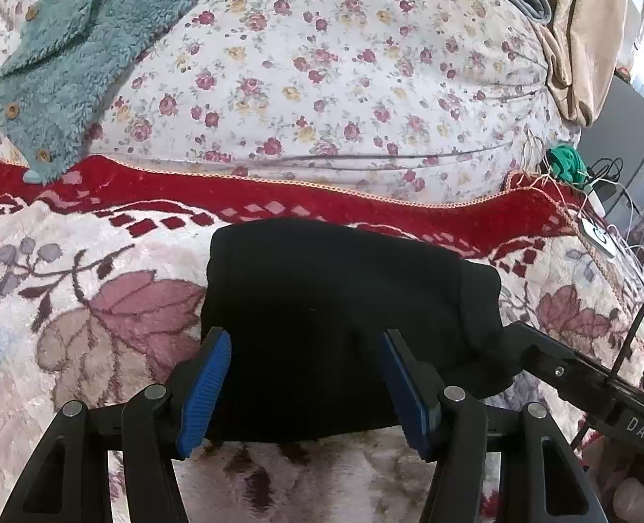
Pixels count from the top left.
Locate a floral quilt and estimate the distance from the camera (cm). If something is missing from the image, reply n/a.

(x=333, y=67), 37.8 cm

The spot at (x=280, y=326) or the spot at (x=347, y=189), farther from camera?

spot at (x=347, y=189)

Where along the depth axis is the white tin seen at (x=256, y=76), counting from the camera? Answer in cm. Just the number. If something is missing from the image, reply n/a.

n/a

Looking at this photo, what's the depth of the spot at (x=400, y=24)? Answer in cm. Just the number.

36.9

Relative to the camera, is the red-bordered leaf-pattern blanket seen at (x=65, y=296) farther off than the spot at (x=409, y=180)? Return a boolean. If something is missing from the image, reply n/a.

false

